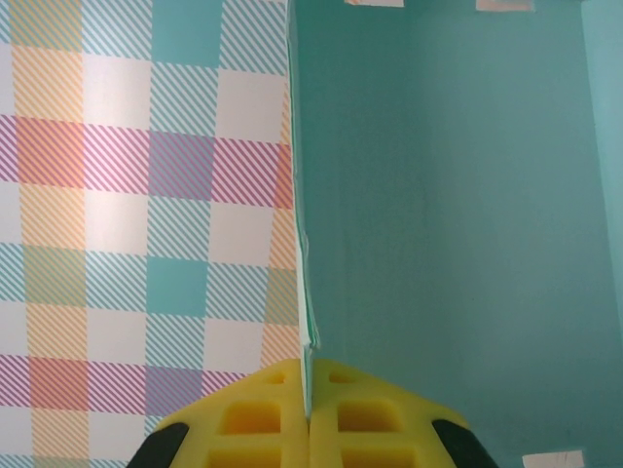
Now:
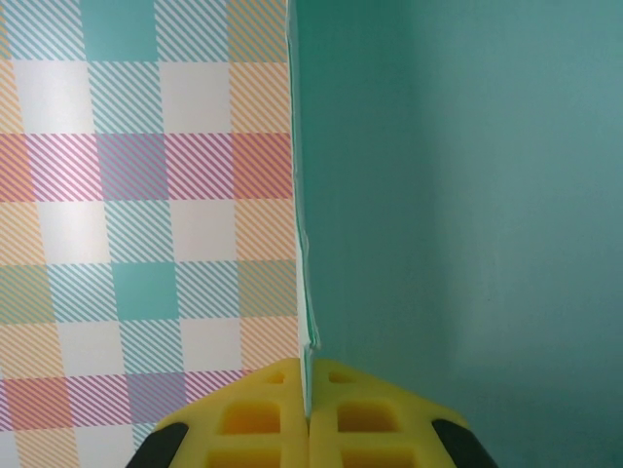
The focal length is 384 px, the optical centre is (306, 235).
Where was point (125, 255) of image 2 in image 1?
[161, 250]
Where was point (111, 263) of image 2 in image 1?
[147, 256]
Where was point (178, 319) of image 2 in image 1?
[204, 318]
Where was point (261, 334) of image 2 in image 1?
[282, 342]
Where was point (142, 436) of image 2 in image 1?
[153, 428]
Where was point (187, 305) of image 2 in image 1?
[214, 305]
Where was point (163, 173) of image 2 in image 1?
[208, 175]
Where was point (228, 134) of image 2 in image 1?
[276, 144]
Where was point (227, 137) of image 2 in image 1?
[275, 148]
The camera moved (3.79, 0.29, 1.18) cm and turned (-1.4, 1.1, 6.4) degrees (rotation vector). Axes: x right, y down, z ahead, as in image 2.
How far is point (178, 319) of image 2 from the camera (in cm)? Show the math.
In image 1: (204, 318)
Lens distortion: small
Corrected for the turn = (204, 318) rotated by (1.4, -1.1, -6.4) degrees = (206, 320)
Disparity in x = 206 - 178 = 28 px
Pixels from centre = 206 - 306 = -100 px
Depth = (focal length · move right - pixels from centre · move ahead) / disparity = (384 · 3.79 - (-100) · 1.18) / 28 = (1455.36 - (-118)) / 28 = 1573.36 / 28 = 56.2 cm
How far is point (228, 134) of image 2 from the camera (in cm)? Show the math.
In image 1: (276, 144)
Lens distortion: small
Corrected for the turn = (276, 144) rotated by (1.4, -1.1, -6.4) degrees = (258, 138)
Disparity in x = 258 - 228 = 30 px
Pixels from centre = 258 - 306 = -48 px
Depth = (focal length · move right - pixels from centre · move ahead) / disparity = (384 · 3.79 - (-48) · 1.18) / 30 = (1455.36 - (-56.64)) / 30 = 1512 / 30 = 50.4 cm
